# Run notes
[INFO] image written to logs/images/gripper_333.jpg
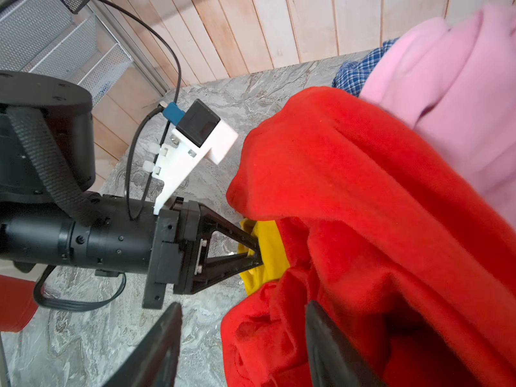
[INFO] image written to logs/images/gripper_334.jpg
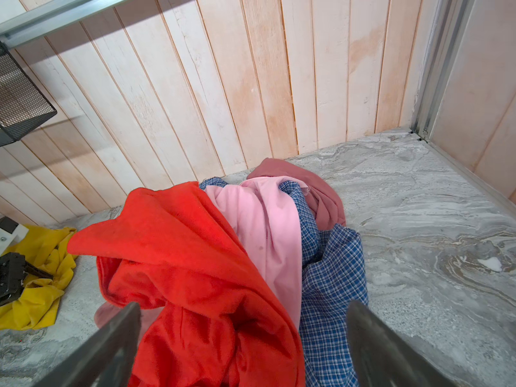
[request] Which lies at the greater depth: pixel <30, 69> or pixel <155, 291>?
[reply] pixel <30, 69>
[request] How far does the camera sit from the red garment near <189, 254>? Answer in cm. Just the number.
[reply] 18.9
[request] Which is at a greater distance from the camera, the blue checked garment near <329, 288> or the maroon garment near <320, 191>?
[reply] maroon garment
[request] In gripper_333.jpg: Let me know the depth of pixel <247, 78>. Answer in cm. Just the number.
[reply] 50.0
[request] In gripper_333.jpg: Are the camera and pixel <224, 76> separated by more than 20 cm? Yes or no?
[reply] yes
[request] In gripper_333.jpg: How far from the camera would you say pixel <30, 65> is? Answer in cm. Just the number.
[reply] 42.6
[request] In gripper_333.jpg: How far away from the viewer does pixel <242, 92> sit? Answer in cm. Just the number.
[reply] 48.3
